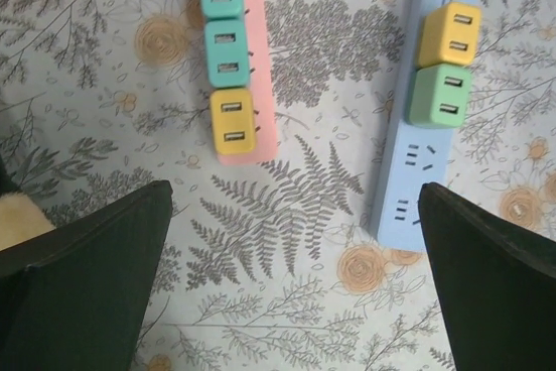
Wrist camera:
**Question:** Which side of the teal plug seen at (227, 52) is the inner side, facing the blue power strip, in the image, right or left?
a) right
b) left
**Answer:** a) right

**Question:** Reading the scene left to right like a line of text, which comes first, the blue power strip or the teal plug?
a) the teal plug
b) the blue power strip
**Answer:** a) the teal plug

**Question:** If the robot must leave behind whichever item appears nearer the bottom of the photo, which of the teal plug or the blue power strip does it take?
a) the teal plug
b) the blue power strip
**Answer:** a) the teal plug

